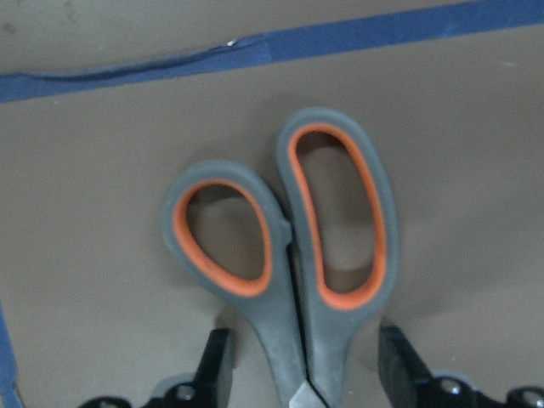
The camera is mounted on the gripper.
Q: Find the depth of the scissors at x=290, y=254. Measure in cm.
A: The scissors at x=290, y=254 sits about 14.1 centimetres away.
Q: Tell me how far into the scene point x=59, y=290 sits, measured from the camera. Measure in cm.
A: Point x=59, y=290 sits about 14.8 centimetres away.
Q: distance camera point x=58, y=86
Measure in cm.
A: 13.6 centimetres or so.
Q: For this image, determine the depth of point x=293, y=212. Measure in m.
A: The camera is 0.137 metres from point x=293, y=212.
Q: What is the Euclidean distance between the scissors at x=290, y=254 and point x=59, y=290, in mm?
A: It's about 88 millimetres.
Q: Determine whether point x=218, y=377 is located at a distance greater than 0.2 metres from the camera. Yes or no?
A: no
